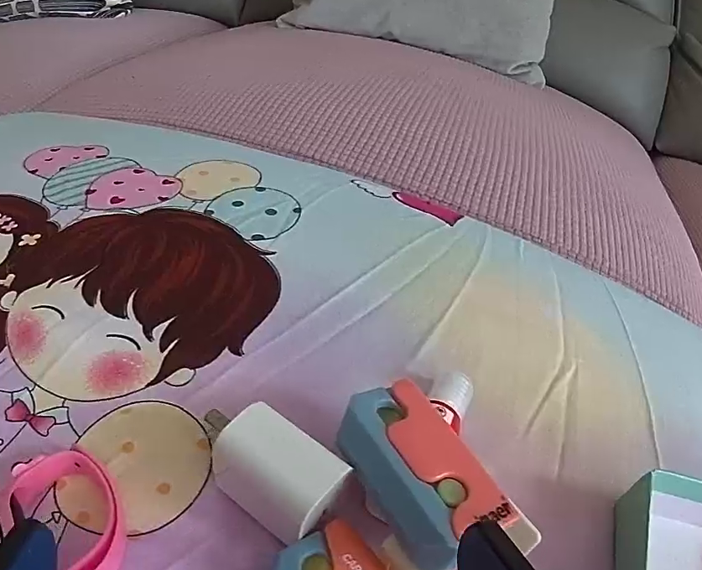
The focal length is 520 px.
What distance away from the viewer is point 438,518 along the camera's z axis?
0.144 m

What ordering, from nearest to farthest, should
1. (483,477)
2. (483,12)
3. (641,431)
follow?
1. (483,477)
2. (641,431)
3. (483,12)

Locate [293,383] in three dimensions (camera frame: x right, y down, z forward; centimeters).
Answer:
(-2.5, 4.3, 22.3)

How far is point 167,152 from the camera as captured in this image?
369mm

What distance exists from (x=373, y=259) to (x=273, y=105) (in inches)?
10.11

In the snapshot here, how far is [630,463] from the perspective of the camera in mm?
222

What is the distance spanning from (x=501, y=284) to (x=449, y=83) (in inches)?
15.08

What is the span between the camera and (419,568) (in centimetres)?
14.6

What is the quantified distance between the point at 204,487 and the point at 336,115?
15.04 inches

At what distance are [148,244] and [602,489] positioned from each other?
27.0 centimetres

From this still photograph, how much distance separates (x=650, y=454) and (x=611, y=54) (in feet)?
2.524

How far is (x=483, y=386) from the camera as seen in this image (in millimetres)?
242

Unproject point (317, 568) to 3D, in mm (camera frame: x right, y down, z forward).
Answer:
(-8, 92, 150)

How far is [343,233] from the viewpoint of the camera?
1.026 ft

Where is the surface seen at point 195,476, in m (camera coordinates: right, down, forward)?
(-0.060, 0.075, 0.185)

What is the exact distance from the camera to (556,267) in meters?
0.339

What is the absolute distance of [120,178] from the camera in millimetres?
327

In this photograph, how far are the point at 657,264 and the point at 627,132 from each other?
45.5cm

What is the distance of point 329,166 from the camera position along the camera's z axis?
0.409 meters

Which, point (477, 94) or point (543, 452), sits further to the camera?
point (477, 94)

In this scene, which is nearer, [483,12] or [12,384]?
[12,384]

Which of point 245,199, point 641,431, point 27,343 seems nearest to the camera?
point 27,343

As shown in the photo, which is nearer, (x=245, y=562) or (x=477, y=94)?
(x=245, y=562)
